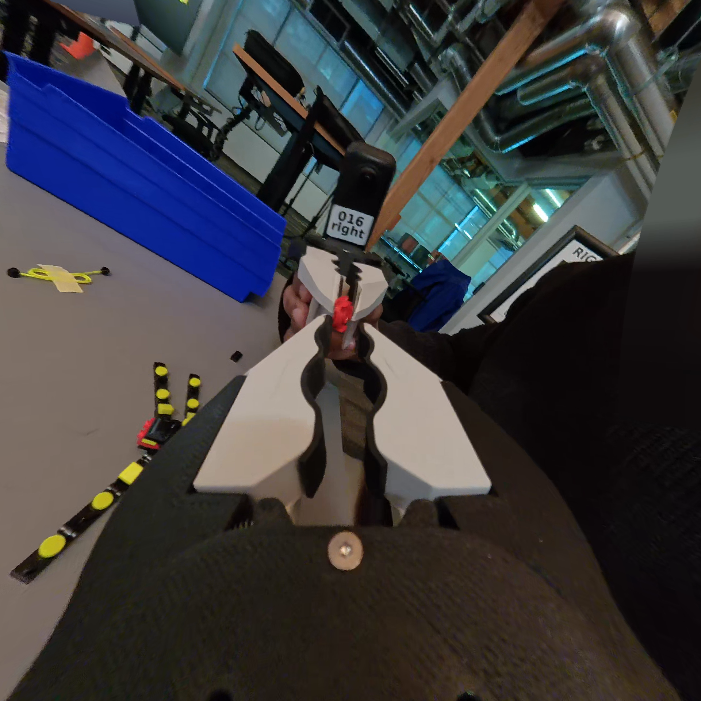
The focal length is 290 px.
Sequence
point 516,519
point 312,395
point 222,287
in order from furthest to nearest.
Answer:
point 222,287 → point 312,395 → point 516,519

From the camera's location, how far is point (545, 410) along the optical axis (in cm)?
25.2

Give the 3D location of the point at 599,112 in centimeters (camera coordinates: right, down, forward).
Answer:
(173.9, -166.0, 205.3)

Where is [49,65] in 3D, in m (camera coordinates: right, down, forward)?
(-2.124, -2.006, 2.073)

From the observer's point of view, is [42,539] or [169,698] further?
[42,539]

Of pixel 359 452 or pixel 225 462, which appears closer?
pixel 225 462

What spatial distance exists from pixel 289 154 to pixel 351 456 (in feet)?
4.932

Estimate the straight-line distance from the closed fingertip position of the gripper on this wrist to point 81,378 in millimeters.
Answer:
189

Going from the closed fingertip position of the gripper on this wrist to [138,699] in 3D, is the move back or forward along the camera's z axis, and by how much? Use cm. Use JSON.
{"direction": "back", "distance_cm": 11.6}

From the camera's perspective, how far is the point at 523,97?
8.054 feet

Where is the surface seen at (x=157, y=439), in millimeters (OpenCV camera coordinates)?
(-118, 54, 180)

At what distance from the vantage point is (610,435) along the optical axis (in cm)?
20.5

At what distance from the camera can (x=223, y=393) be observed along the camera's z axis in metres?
0.089

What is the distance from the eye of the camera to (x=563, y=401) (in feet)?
0.796

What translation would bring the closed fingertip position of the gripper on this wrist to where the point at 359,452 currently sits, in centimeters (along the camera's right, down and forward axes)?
(1.1, 13.7, 20.0)

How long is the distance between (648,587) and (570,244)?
31.26 inches

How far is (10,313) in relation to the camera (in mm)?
199

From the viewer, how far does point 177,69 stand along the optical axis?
16.338 feet

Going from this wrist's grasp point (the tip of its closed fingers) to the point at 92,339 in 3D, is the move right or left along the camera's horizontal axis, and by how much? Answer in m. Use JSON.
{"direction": "left", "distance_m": 0.197}

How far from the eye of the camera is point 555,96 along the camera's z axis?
2511 millimetres

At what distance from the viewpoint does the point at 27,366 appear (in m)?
0.182

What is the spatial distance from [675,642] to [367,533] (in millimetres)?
213

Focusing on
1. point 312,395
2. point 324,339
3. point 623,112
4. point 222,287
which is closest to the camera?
point 312,395

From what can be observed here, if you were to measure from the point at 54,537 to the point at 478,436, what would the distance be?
184 mm

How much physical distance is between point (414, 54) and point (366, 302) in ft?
18.226

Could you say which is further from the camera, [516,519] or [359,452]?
[359,452]

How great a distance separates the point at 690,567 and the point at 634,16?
109.21 inches
